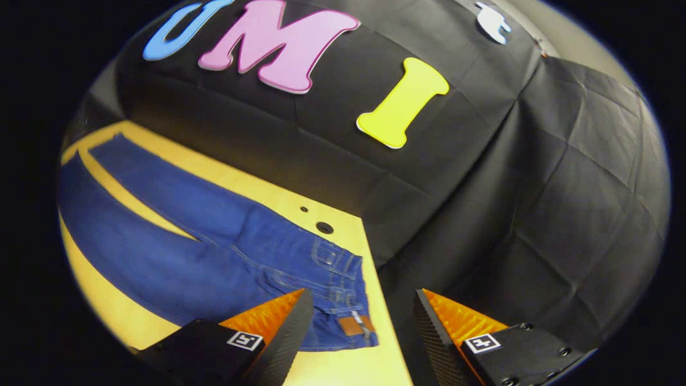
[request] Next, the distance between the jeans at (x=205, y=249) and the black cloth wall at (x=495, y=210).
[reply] 901 millimeters
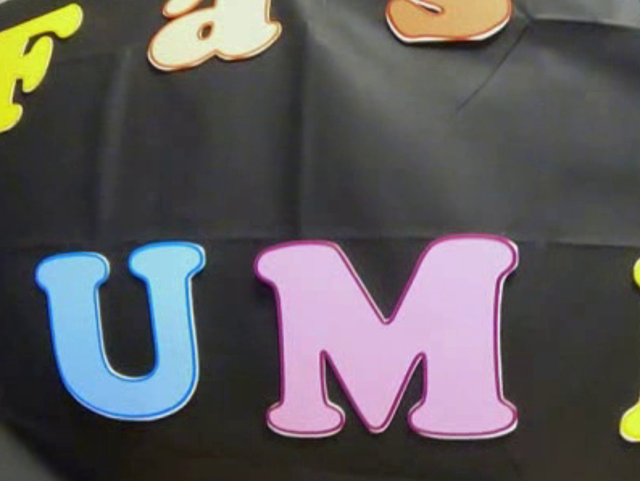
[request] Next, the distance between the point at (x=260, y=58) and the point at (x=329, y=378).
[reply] 585 millimeters
